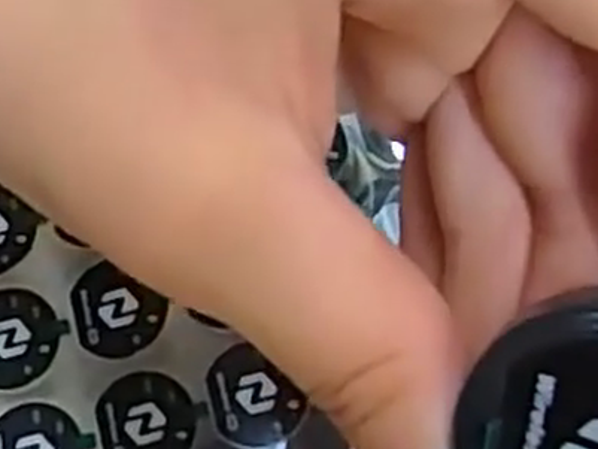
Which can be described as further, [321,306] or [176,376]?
[176,376]

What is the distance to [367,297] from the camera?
110mm

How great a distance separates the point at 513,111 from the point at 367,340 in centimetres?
2.7

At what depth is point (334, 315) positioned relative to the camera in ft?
0.361

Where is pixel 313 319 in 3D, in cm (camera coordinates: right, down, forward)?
(0.1, 1.0, 11.0)

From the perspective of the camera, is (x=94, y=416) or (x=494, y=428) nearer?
(x=494, y=428)

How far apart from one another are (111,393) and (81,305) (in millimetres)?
23

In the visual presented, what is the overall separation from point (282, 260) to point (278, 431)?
0.523 ft

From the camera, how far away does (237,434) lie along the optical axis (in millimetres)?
261

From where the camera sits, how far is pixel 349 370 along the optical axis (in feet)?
0.366

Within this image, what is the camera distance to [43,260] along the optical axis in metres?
0.273

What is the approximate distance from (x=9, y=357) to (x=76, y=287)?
0.023m

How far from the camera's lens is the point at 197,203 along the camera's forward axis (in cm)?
10.7

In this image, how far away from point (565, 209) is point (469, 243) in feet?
0.046

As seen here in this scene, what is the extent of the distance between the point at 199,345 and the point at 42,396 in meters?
0.040

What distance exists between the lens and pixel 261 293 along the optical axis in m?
0.110

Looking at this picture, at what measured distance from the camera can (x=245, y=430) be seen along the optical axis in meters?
0.261

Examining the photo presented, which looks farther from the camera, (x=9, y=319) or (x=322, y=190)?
(x=9, y=319)

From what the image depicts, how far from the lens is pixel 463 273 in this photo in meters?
0.122

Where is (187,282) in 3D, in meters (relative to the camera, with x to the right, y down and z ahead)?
(-0.011, 0.006, 0.111)

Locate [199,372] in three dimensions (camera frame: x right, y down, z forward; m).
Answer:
(-0.024, 0.036, 0.265)
